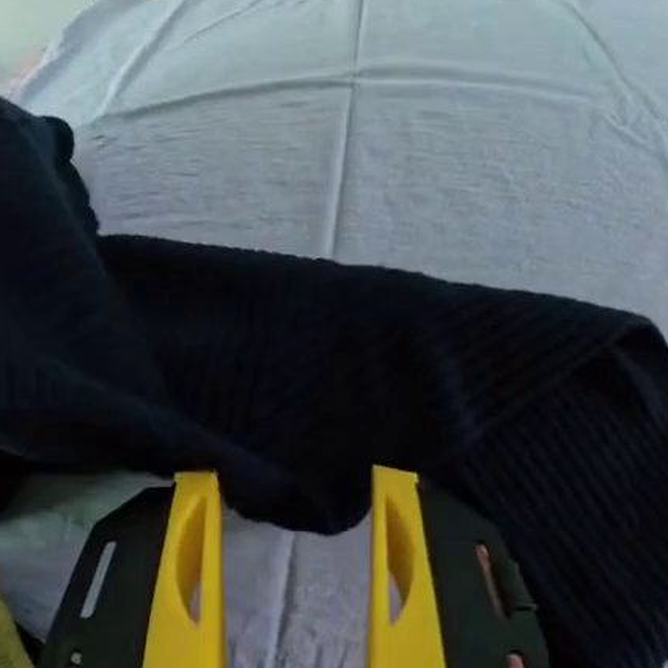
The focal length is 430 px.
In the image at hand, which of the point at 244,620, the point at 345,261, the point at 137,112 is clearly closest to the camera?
the point at 244,620

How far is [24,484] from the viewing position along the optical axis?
0.240 m

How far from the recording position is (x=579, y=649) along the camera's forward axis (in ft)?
0.453

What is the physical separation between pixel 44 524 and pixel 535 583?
29.1 centimetres

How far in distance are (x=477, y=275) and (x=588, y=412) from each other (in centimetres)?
11.5

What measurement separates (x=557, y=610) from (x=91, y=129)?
0.604 m

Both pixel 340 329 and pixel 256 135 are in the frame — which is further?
pixel 256 135

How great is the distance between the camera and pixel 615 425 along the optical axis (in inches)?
7.96

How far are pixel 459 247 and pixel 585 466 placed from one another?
6.50 inches

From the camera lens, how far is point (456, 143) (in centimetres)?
36.3

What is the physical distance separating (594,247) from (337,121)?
0.237 metres

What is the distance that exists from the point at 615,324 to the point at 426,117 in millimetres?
271

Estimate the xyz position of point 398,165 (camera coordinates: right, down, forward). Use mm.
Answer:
(51, -136, 351)

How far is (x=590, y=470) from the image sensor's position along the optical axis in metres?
0.192

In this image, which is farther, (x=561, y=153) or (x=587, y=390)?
(x=561, y=153)

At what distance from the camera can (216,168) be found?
0.371 m

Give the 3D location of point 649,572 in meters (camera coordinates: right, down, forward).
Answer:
(0.156, 0.098, 0.157)

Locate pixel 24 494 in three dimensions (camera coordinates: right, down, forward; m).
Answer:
(-0.213, 0.093, 0.237)

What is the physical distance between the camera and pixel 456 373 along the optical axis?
0.206m

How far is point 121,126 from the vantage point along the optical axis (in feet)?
1.472

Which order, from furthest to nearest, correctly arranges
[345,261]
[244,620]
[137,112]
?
[137,112] > [345,261] > [244,620]

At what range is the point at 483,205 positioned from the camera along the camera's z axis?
0.322 meters

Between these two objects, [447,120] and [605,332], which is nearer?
[605,332]
